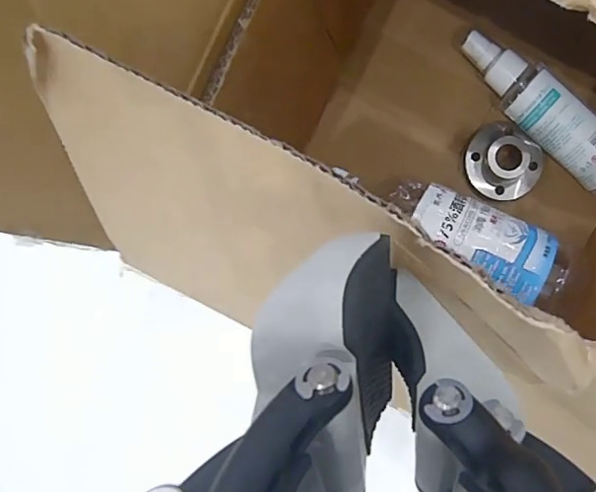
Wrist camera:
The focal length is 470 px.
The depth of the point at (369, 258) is 10.7 centimetres.
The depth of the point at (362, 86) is 35.0 centimetres.
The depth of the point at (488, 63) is 30.1 centimetres.
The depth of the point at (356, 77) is 35.1 centimetres.
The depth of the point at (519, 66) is 29.2 centimetres.
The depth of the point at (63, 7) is 17.1 centimetres.
